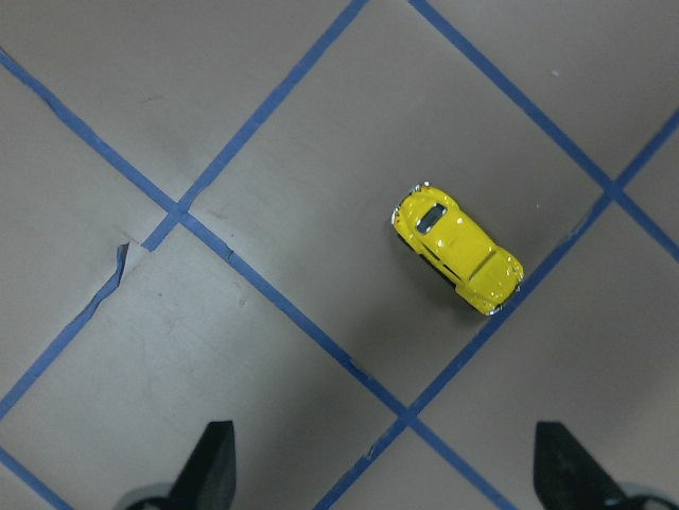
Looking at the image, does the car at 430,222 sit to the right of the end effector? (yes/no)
Yes.
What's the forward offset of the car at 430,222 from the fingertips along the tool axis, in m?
0.21m.
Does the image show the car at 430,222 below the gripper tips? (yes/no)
No.
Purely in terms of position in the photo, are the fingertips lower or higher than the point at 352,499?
Higher.
